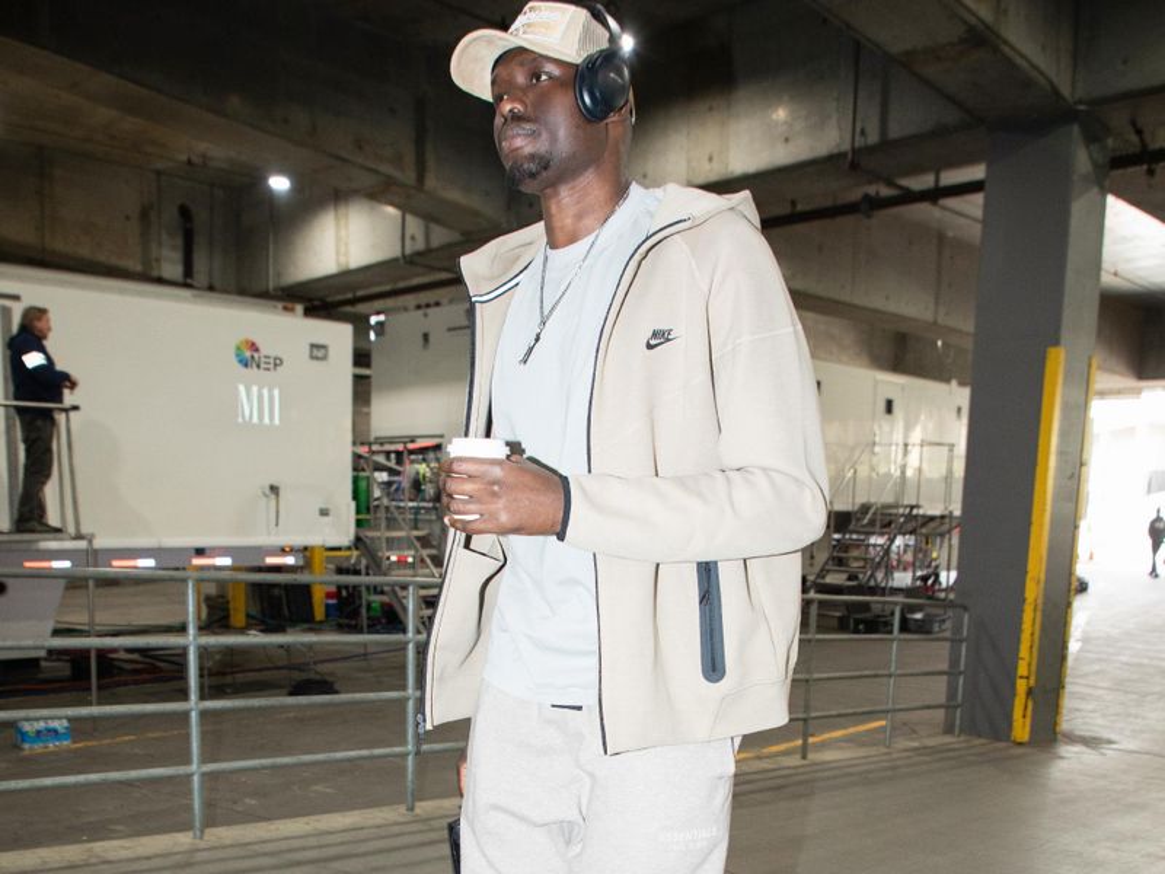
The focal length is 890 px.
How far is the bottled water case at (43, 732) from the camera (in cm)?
605.1
